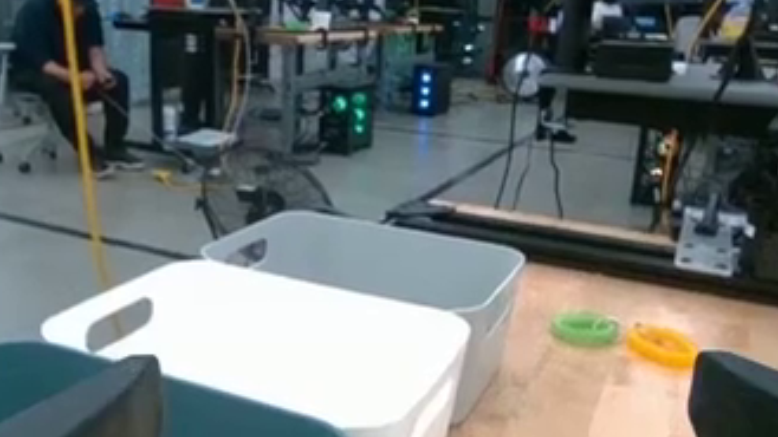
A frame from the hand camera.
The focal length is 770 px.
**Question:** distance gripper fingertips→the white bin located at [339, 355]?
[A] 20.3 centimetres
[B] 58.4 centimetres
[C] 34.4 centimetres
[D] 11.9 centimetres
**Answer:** [C] 34.4 centimetres

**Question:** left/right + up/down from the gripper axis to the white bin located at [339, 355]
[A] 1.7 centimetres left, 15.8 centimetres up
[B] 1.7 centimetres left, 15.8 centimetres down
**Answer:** [B] 1.7 centimetres left, 15.8 centimetres down

